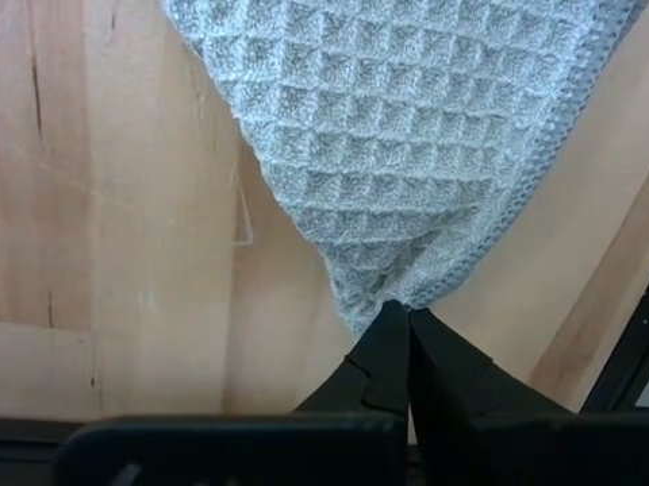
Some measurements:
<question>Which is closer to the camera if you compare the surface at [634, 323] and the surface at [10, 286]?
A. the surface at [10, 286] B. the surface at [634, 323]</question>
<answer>A.</answer>
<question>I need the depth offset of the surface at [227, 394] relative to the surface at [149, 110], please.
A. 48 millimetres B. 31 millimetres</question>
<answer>B.</answer>
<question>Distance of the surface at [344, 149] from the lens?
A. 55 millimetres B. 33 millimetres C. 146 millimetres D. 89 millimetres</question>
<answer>D.</answer>
